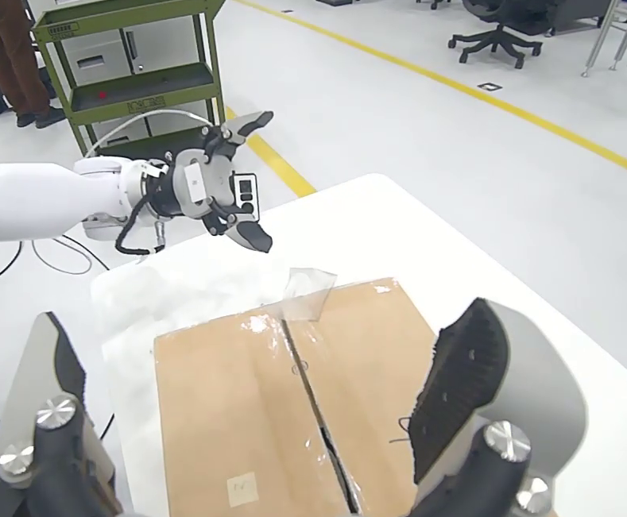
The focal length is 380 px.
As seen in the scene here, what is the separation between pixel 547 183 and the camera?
1927mm

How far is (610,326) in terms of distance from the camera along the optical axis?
1331mm

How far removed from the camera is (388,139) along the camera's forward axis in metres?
2.19

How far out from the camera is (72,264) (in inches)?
56.25

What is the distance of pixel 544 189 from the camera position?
1890mm

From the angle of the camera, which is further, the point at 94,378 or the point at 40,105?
the point at 40,105

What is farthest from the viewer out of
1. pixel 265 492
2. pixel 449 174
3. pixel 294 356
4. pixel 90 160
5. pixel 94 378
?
pixel 449 174

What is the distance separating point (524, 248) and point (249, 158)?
4.359 ft

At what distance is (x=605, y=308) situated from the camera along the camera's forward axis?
1.38 metres

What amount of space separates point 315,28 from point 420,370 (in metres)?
4.03

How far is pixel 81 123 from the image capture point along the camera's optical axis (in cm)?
132.1

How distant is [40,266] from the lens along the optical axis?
1405mm

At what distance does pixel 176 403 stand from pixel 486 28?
4.29 m

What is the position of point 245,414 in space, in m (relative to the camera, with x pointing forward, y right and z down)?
(0.280, -0.055, 0.121)

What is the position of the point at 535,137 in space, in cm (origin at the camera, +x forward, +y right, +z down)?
(224.1, 116.8, -64.1)

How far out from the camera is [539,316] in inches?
21.65

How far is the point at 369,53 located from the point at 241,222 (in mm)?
3205

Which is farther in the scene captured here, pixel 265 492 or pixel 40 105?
pixel 40 105

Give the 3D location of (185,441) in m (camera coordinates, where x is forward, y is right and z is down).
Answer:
(0.264, -0.098, 0.139)

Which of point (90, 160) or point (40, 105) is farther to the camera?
point (40, 105)

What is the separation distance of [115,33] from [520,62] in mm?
2755

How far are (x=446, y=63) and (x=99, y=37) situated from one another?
2441 mm

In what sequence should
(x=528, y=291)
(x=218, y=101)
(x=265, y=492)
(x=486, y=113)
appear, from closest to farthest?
1. (x=265, y=492)
2. (x=528, y=291)
3. (x=218, y=101)
4. (x=486, y=113)
